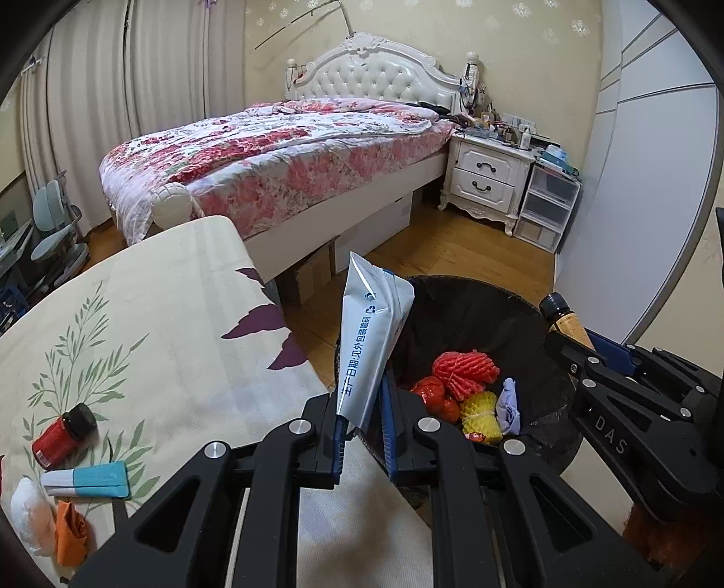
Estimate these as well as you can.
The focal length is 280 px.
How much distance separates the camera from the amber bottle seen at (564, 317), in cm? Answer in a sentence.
The amber bottle seen at (564, 317) is at a depth of 14.4 cm.
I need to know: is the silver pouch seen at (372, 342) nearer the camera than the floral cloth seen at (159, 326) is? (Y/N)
Y
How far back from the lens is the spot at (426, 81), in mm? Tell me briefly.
The spot at (426, 81) is at a depth of 1534 mm.
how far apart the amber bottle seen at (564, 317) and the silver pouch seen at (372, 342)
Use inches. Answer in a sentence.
The straight-line distance between the amber bottle seen at (564, 317) and the silver pouch seen at (372, 342) is 5.1 in.
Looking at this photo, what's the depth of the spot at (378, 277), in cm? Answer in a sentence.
The spot at (378, 277) lies at roughly 12.5 cm from the camera.
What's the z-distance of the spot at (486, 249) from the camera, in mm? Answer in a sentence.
Relative to the camera, the spot at (486, 249) sits at a depth of 1460 mm.
